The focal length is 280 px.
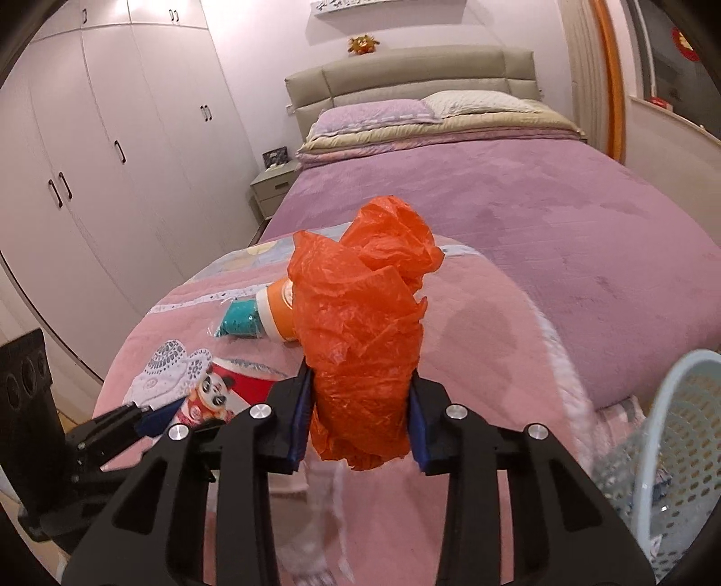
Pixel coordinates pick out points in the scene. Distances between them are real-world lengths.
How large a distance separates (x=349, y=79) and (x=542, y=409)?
2.100m

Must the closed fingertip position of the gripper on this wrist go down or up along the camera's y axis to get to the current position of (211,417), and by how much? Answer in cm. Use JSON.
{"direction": "down", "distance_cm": 3.4}

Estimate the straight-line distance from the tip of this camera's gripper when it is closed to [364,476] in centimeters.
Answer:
8.7

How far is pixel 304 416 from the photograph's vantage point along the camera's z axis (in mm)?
85

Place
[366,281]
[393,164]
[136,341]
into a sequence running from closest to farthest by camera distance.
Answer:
[366,281], [136,341], [393,164]

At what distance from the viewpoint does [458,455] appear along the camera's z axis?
6.2cm

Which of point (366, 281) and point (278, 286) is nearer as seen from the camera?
point (366, 281)

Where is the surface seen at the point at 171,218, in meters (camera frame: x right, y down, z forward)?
(-1.001, -0.394, 1.188)

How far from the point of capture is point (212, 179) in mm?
1552

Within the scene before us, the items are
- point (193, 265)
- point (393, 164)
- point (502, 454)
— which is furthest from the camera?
point (193, 265)

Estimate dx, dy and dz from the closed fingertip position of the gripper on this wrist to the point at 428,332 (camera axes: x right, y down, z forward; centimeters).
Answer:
(5.5, -0.4, 9.1)

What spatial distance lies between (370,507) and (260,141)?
2.543 m

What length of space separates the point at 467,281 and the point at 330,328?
187 mm

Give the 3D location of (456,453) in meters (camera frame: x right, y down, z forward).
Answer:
(0.027, 0.044, 0.064)

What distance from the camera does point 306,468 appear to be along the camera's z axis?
6.51 inches

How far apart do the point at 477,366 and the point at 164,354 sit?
351 mm

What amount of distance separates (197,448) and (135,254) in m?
1.326

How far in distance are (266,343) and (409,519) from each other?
0.200 meters

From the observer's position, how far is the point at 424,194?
837mm

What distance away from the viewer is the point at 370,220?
0.125 meters

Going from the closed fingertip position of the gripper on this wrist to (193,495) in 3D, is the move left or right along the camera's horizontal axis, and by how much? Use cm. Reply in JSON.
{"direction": "left", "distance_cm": 4.6}

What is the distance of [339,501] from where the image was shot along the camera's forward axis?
0.144 meters

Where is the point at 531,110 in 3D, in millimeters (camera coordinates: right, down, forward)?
(1020, -1079, 1143)

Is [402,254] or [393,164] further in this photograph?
[393,164]

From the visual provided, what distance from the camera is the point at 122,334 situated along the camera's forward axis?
2.734 feet

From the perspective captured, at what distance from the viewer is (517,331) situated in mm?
196
